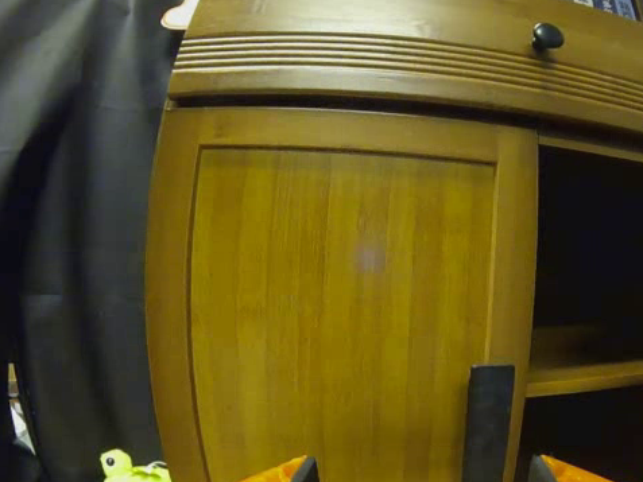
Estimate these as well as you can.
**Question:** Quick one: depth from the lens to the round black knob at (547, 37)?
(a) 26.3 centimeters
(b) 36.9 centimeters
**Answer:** a

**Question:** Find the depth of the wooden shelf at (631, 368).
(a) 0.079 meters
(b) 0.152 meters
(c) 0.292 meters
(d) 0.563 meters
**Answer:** c

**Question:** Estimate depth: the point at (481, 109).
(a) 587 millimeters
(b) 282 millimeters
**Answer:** b

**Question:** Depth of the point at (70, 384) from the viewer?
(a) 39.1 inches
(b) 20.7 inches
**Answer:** b

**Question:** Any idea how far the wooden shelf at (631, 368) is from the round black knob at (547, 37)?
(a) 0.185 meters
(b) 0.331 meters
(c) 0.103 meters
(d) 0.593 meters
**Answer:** b

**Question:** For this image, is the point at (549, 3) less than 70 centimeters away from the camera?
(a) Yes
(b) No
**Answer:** a

